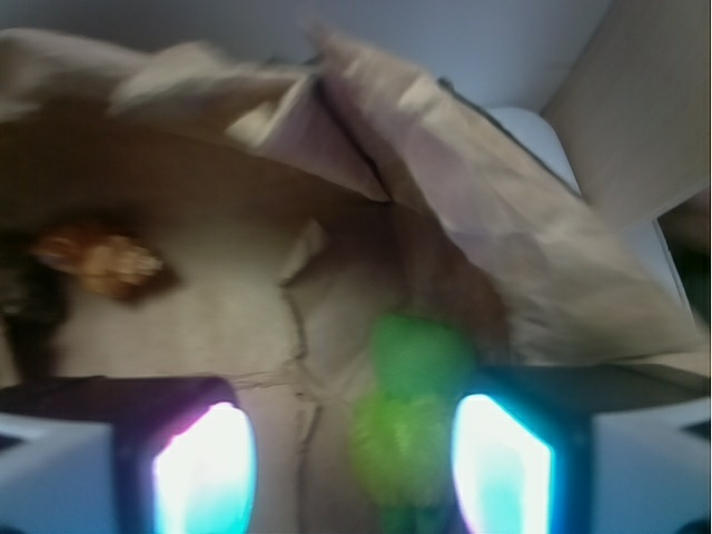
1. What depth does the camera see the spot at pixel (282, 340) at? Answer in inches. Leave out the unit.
6.0
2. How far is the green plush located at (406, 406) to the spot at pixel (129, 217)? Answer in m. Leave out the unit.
0.146
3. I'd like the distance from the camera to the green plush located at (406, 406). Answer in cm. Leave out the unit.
11.5
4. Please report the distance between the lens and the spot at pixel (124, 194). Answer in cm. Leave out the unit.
16.1
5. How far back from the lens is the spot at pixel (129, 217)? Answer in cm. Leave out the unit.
16.6
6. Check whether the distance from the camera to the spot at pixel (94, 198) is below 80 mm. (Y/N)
N
